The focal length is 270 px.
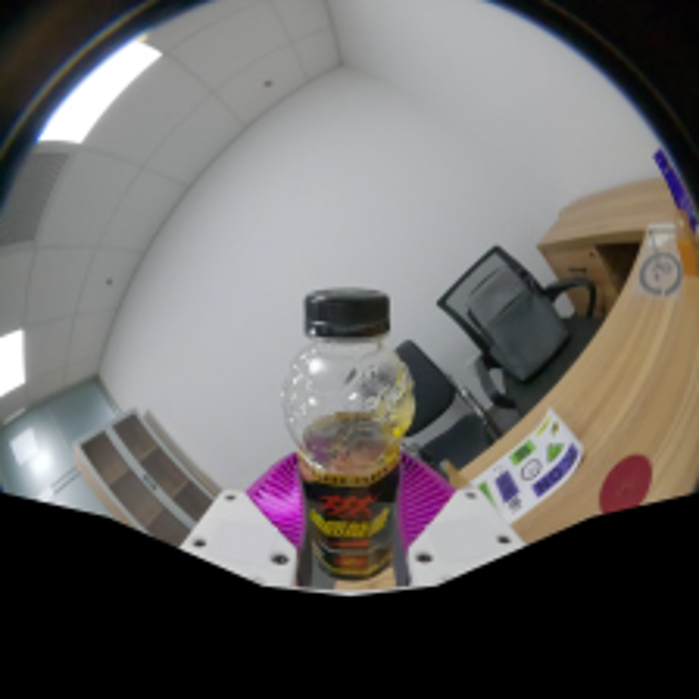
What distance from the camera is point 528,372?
876 mm

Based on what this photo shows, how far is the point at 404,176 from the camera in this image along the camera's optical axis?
1329mm

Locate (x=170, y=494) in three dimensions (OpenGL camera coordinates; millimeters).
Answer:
(-1394, -1129, -1503)

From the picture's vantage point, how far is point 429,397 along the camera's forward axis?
1225mm

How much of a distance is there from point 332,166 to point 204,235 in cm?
93.9

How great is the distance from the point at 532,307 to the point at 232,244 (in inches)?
65.23

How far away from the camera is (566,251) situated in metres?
0.821

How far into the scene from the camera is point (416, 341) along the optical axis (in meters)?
1.521

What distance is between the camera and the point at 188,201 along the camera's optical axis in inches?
57.98

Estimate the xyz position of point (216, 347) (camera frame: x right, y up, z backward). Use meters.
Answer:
(-0.893, 0.000, -1.661)

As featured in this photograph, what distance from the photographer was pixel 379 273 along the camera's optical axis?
146.6cm

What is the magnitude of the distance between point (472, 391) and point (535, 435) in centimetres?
125.5

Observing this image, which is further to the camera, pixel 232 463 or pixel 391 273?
pixel 232 463

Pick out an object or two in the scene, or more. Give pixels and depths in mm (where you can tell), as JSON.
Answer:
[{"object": "black office chair", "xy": [507, 313], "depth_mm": 919}, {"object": "clear plastic bottle", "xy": [351, 438]}, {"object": "wooden desk", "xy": [625, 226]}, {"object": "purple-printed sheet", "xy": [538, 475], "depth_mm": 299}]

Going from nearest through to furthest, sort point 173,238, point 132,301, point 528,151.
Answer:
point 528,151, point 173,238, point 132,301

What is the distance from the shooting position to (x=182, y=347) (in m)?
1.691

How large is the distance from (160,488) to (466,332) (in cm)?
228.8

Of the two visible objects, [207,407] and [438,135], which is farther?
[207,407]
